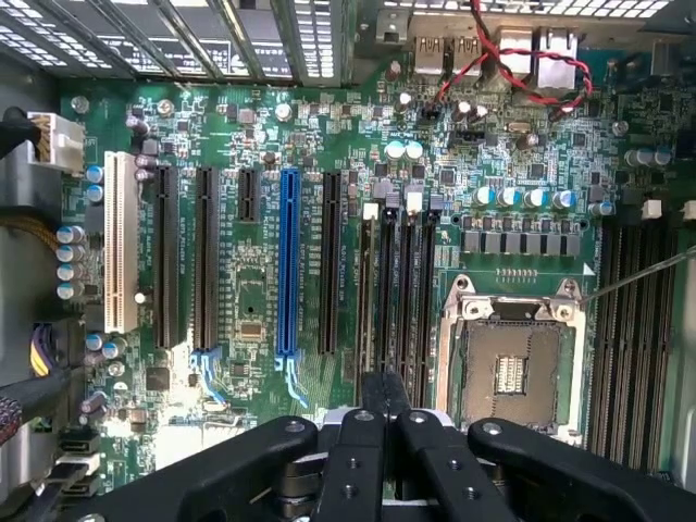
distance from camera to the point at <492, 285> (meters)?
About 0.218 meters from the camera.
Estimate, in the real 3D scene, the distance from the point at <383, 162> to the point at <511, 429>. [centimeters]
Somewhere around 14.4 centimeters.
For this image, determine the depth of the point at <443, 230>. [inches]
Roughly 8.5 inches from the viewpoint.
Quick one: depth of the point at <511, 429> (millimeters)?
Estimated at 103 millimeters.
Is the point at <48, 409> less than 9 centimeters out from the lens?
no
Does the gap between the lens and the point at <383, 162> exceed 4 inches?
yes
